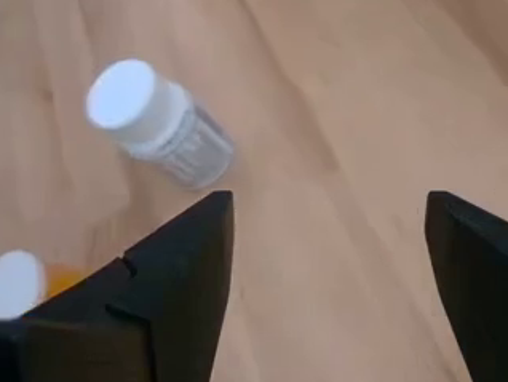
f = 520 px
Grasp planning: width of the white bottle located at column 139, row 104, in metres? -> 0.048 m
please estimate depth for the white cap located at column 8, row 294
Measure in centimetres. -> 28.7 cm
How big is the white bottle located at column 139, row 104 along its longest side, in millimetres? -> 99 mm
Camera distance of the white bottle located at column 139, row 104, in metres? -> 0.276 m
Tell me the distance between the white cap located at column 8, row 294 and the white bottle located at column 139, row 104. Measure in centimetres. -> 13.0 cm
